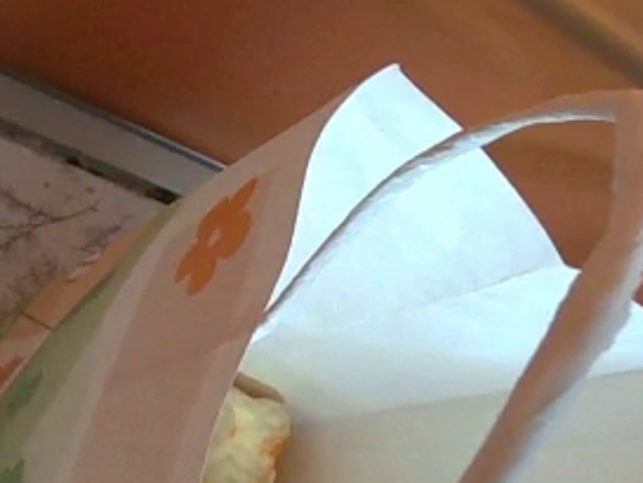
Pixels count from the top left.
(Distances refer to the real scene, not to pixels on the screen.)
**Question:** how far away is the spot at pixel <222, 340> from the spot at pixel <22, 276>
A rough figure will do.
**Answer:** 28 cm

**Question:** How far is the spot at pixel <111, 116> from the spot at pixel <213, 255>? A rough figure will do.
**Answer:** Straight line: 32 cm.

**Question:** The spot at pixel <578, 31> is how far from the camera? A rough figure will do.
**Answer:** About 38 cm.

**Question:** How far is the spot at pixel <222, 340> from me, looking through this camera? A rough figure will do.
**Answer:** Close to 14 cm.

**Question:** Camera-to-spot at pixel <213, 255> range? A rough figure will do.
**Answer:** About 15 cm from the camera.

**Question:** Which is closest to the camera between the spot at pixel <260, 274> and the spot at pixel <561, 81>?
**Answer:** Closer: the spot at pixel <260, 274>

